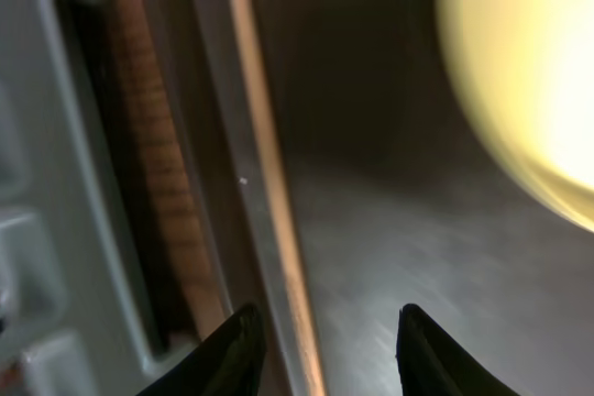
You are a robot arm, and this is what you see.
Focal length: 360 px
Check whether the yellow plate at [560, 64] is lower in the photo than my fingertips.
no
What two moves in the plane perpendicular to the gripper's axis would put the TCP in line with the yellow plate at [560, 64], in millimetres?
right: 84 millimetres, then up: 60 millimetres
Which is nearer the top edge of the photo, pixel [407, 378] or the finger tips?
the finger tips
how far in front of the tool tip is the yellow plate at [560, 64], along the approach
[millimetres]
62 millimetres
